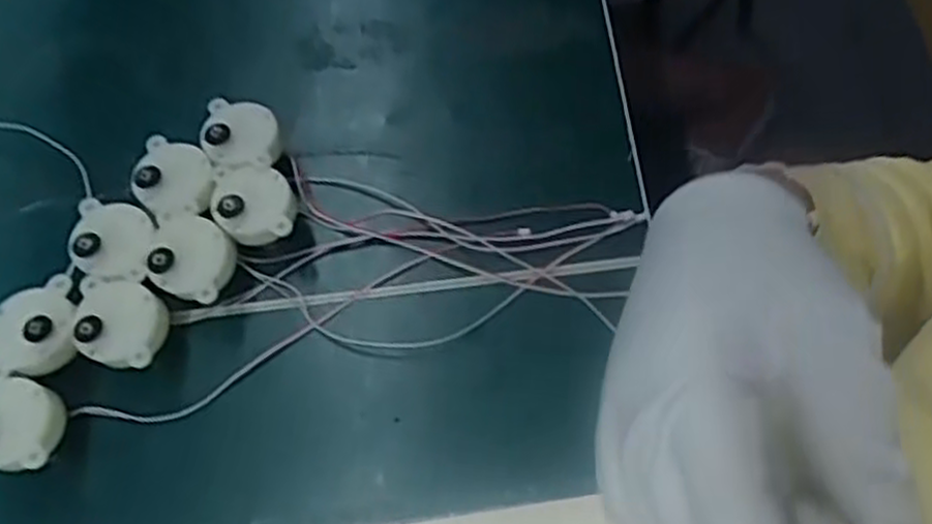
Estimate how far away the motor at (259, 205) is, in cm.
34.4
